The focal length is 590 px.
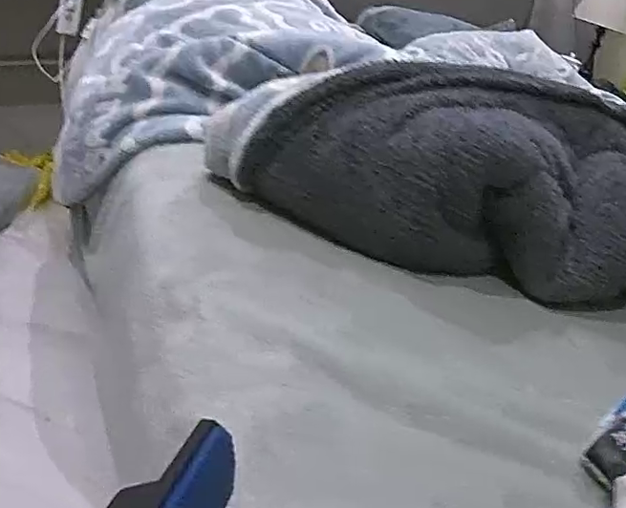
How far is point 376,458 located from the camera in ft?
0.97

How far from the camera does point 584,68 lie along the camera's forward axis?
2307 mm

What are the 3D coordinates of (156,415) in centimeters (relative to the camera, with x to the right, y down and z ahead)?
(-11.6, 11.3, 40.2)

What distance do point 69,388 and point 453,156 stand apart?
29.37 inches

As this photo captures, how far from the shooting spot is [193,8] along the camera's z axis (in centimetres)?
94.6

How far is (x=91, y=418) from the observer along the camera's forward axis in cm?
84.4

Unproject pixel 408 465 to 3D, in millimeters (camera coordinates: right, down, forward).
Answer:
(47, 111, 291)

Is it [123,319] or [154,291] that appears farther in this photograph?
[123,319]

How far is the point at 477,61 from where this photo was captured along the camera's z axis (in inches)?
62.02

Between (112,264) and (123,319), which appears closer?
(123,319)

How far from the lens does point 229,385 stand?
1.163ft

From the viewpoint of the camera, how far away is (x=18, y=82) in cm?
155.7

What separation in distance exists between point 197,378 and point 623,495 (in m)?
0.26

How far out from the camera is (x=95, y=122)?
0.74 metres

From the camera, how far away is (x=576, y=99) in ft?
1.94

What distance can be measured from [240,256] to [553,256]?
259 millimetres

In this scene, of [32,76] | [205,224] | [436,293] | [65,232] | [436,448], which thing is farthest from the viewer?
[32,76]

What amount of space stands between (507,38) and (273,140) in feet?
4.94

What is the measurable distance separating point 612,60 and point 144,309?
2.64 metres

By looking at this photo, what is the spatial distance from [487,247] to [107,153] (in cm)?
49.1

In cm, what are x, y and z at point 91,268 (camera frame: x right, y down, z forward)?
(-33.0, 1.9, 82.7)

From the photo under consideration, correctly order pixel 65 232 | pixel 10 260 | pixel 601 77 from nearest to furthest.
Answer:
pixel 10 260, pixel 65 232, pixel 601 77

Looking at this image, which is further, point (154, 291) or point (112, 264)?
point (112, 264)
